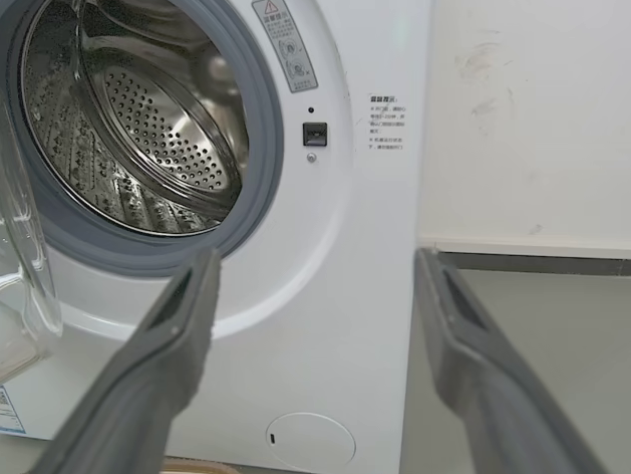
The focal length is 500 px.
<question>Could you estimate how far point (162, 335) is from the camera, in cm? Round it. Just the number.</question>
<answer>9</answer>
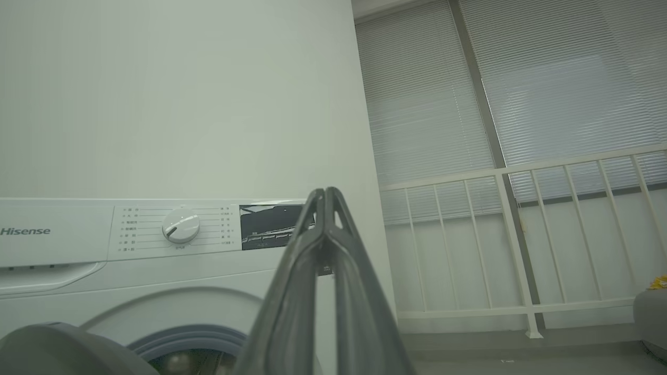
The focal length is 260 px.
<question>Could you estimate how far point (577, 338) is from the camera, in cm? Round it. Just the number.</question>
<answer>134</answer>
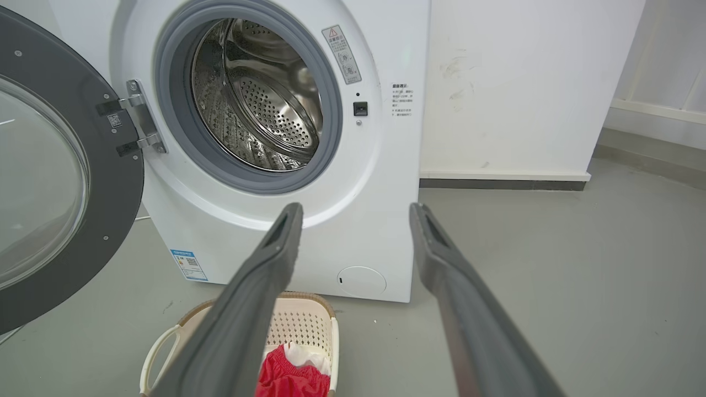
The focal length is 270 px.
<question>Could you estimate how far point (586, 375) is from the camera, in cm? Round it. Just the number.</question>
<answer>51</answer>
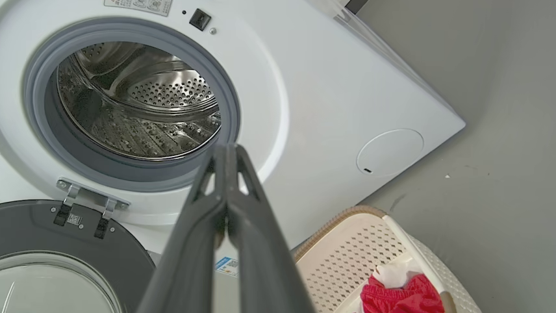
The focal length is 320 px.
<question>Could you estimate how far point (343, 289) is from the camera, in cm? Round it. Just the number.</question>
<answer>64</answer>
